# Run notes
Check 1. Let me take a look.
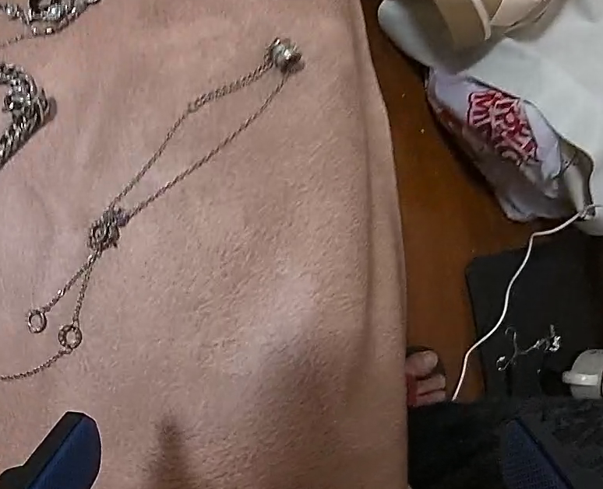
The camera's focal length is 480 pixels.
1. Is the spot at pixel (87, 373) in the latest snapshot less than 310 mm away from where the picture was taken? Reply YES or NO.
YES.
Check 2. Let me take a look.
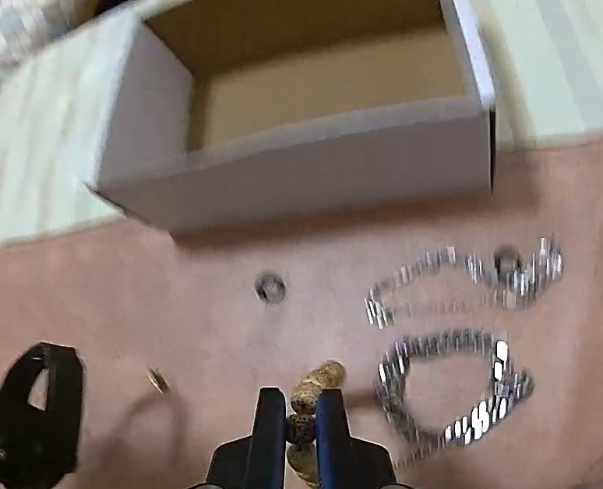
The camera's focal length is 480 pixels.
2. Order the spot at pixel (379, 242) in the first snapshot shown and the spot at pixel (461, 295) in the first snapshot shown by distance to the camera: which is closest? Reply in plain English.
Of the two, the spot at pixel (379, 242) in the first snapshot shown and the spot at pixel (461, 295) in the first snapshot shown, the one nearest the camera is the spot at pixel (379, 242) in the first snapshot shown.
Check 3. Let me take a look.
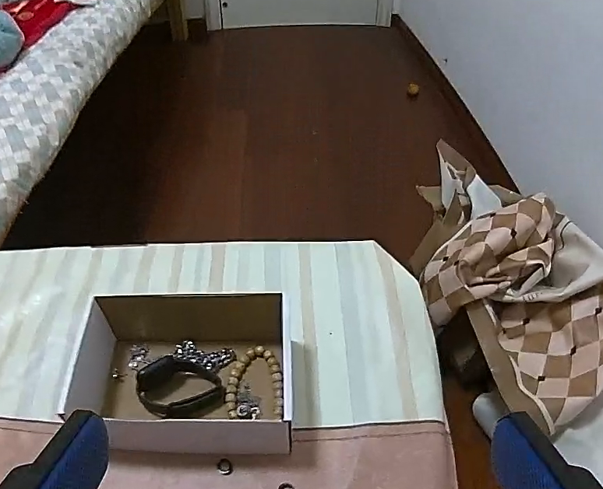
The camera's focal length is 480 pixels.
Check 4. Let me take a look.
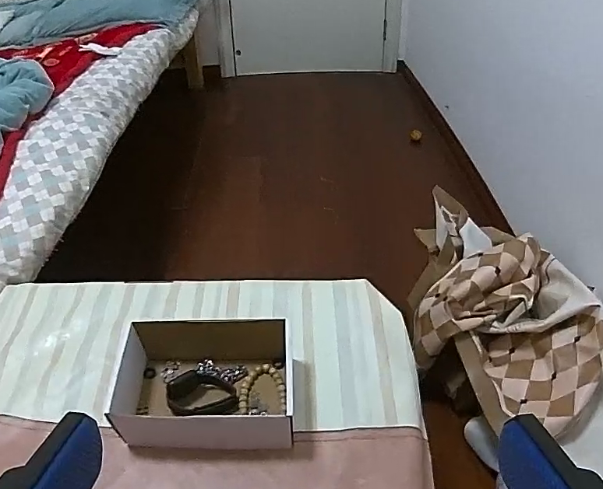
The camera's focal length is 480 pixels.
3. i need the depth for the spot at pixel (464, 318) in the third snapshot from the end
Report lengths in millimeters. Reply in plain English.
In camera coordinates, the spot at pixel (464, 318) in the third snapshot from the end has a depth of 202 mm.
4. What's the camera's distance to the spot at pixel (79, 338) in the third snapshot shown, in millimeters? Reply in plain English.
The camera is separated from the spot at pixel (79, 338) in the third snapshot shown by 369 mm.
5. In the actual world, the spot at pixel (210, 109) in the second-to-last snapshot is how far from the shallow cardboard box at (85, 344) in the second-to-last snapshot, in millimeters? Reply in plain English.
Going straight from the spot at pixel (210, 109) in the second-to-last snapshot to the shallow cardboard box at (85, 344) in the second-to-last snapshot covers 1410 mm.
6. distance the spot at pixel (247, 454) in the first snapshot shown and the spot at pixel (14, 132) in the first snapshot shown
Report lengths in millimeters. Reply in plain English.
The estimated distance from the spot at pixel (14, 132) in the first snapshot shown to the spot at pixel (247, 454) in the first snapshot shown is 147 mm.
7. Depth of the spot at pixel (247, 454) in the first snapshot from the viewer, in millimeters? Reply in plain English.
The distance between the lens and the spot at pixel (247, 454) in the first snapshot is 154 mm.
